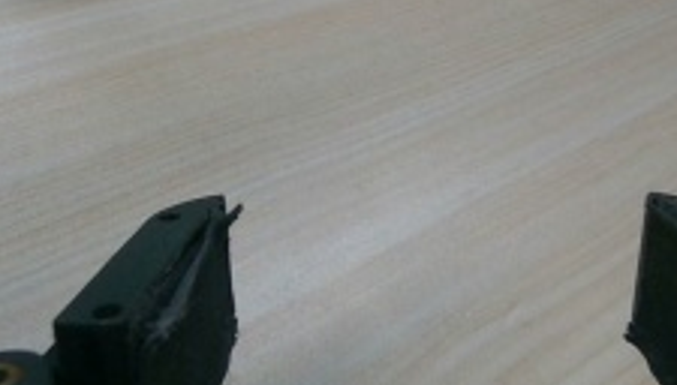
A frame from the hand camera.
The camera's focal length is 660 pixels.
How far back from the surface at (55, 197) is the surface at (106, 49) along the optical axis?
2.7 centimeters
How far back from the surface at (576, 323) is the surface at (326, 58) along the optical axis?
3.2 centimeters
How far back from the surface at (302, 278) is the surface at (299, 55) along the optical axis?
4.0 centimeters
Is the surface at (555, 341) less than 10 centimeters out from the lens?
nope
The surface at (576, 323) and the surface at (55, 197): distance?
12.9 centimeters
